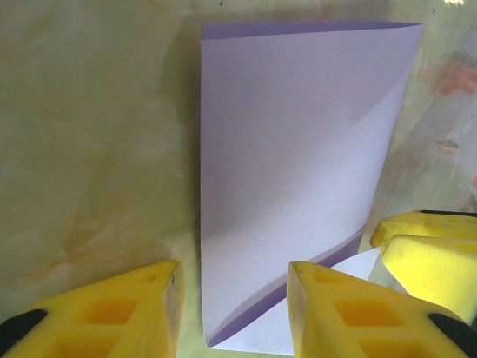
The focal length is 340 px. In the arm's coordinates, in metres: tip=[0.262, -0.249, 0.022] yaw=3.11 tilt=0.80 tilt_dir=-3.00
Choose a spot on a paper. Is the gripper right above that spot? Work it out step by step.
Paper: pixel (299, 108)
Going straight down, the gripper lands at: (214, 241)
Gap right in the picture ~ 0.030 m
Gap up in the picture ~ 0.037 m
Picture right, in the arm's axes = (cos(yaw), sin(yaw)) = (cos(3.11), sin(3.11)) = (-1.000, 0.032)
Picture up, in the arm's axes = (-sin(yaw), cos(yaw)) = (-0.032, -1.000)
Move = gap right * picture right + gap up * picture up = 0.030 * (-1.000, 0.032) + 0.037 * (-0.032, -1.000) = (-0.031, -0.036) m
New position = tip + move = (0.262, -0.249) + (-0.031, -0.036) = (0.231, -0.285) m
Distance to move = sqrt((-0.031)**2 + (-0.036)**2) = 0.048 m
Lined up (within 0.02 m)? 0.048 >= 0.02, so no
